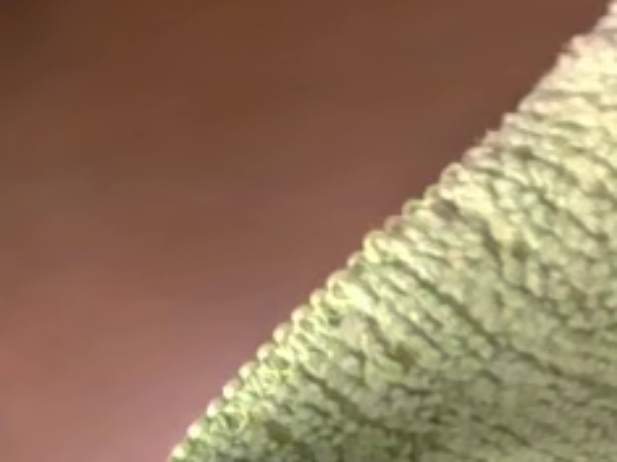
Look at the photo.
Quick one: depth of the point at (384, 17) (millimetres)? 137 millimeters
Could you work out the distance between the point at (59, 324) and the point at (384, 17) (millimetres)? 81 millimeters
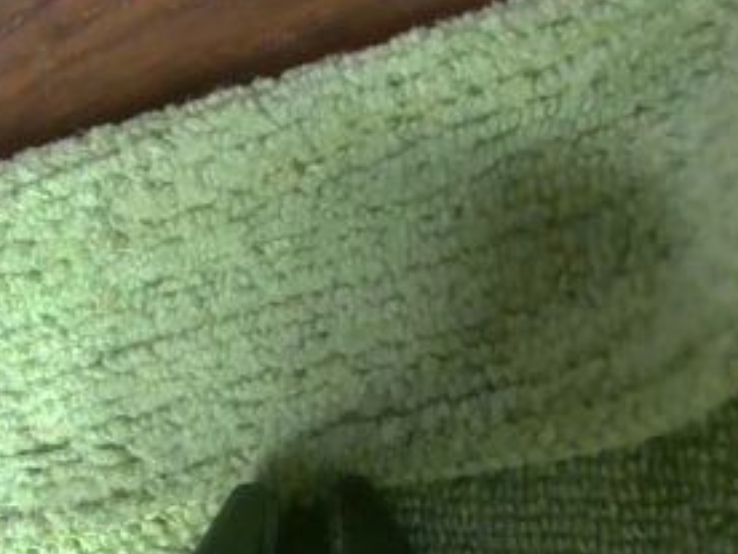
Quick one: depth of the point at (65, 330) (millimetres)? 105 millimeters
Could you work out the distance between the point at (118, 531) and the point at (691, 239) (millimetres)? 69 millimeters
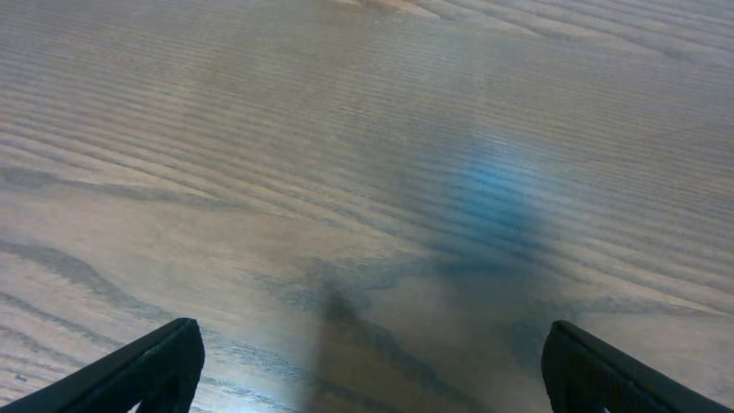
Quick one: depth of the point at (658, 333) (millimetres)? 179 millimeters
Could you work out the distance between the point at (658, 333) and the point at (195, 242) (millimetres)? 239 millimeters
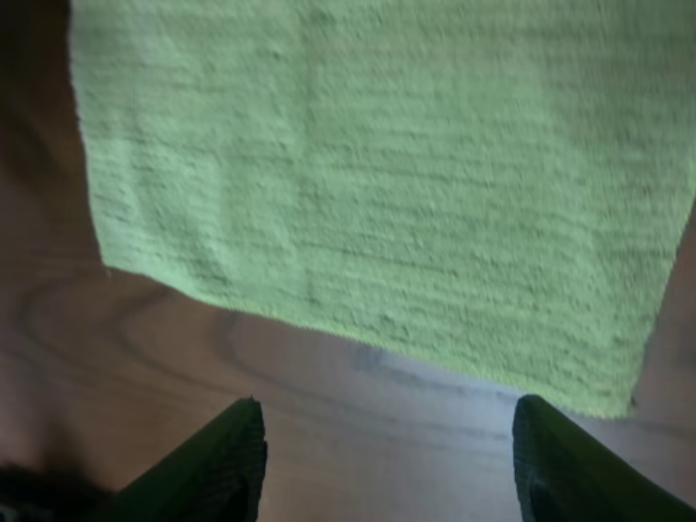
Quick one: depth of the point at (647, 461) (millimetres)? 175 millimeters
Could you work out the distance between the point at (413, 289) and the point at (580, 483) (millimetres)? 142 millimeters
